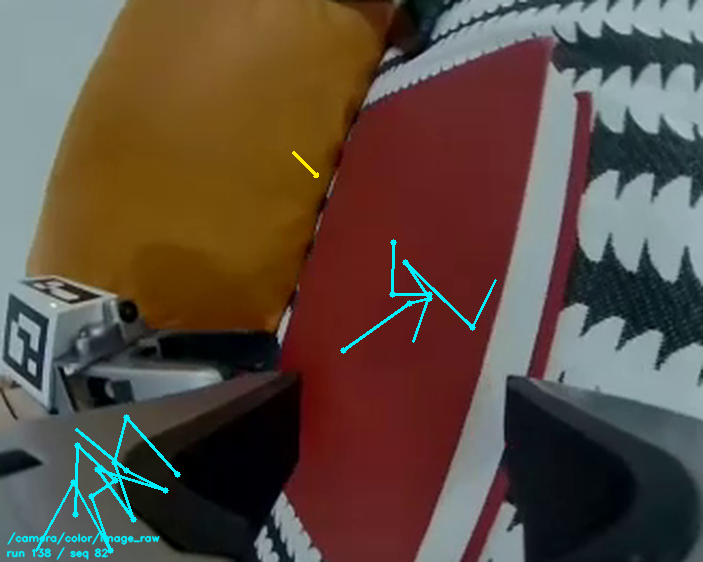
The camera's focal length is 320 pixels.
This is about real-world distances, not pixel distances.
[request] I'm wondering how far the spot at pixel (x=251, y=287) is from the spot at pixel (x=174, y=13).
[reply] ~35.4 cm
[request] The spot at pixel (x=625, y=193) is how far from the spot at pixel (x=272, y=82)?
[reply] ~38.6 cm
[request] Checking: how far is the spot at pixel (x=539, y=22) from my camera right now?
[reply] ~15.1 cm
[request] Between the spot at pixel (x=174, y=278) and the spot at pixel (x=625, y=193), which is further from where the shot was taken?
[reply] the spot at pixel (x=174, y=278)
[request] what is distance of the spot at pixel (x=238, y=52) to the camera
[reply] ~32.6 cm
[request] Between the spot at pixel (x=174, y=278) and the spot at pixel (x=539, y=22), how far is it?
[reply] ~44.0 cm
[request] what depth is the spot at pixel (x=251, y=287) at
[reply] ~40.7 cm
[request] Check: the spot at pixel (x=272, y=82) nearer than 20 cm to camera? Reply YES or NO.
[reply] NO
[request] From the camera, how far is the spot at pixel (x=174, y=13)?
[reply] ~29.4 cm
